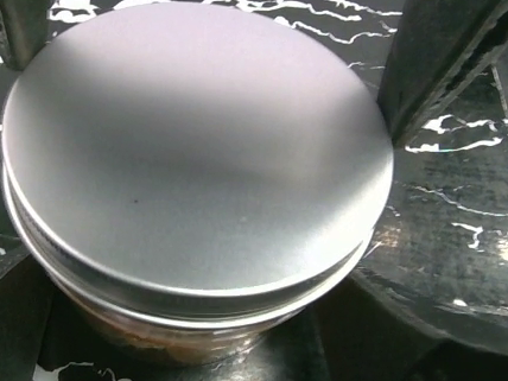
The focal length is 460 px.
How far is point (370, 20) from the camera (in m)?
0.224
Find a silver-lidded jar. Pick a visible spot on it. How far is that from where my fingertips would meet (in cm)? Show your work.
Where the fingertips would meet: at (183, 255), depth ≈ 14.9 cm
Silver-lidded jar: at (199, 156), depth ≈ 9.1 cm
Forward = object depth − fingertip depth = 9.1 − 14.9 = -5.8 cm
Right of the fingertips ≈ 0.4 cm
Down from the fingertips ≈ -2.7 cm
Total distance = √(forward² + right² + down²) = √((-5.8)² + 0.4² + (-2.7)²) = 6.4 cm
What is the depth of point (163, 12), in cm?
11.5
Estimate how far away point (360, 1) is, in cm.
23.1
